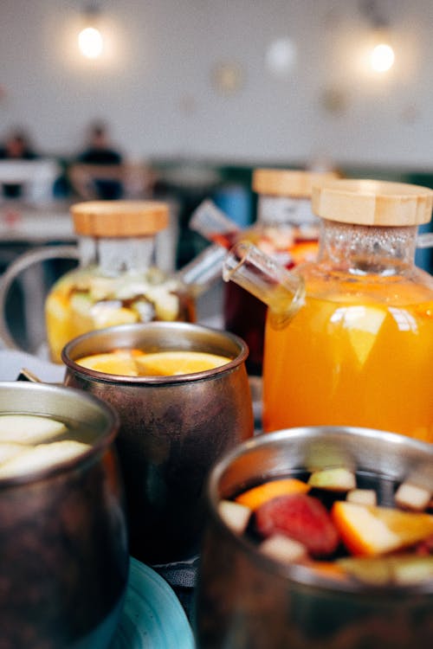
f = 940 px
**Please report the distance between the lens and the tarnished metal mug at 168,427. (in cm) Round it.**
41

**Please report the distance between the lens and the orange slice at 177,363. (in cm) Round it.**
47

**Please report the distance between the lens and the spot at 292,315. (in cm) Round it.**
50

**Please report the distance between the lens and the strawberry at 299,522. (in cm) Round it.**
36

